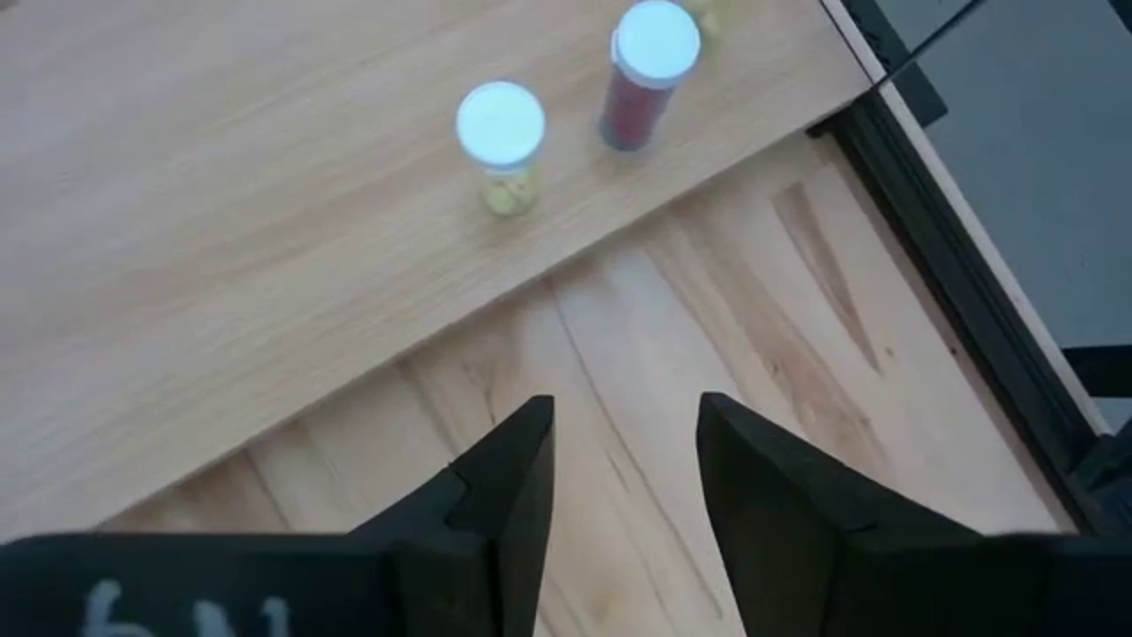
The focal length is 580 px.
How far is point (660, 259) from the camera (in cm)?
28.2
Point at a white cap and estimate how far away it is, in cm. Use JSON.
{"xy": [501, 117], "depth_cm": 17.1}
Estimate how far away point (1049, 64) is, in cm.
128.0
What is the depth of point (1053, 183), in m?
1.248
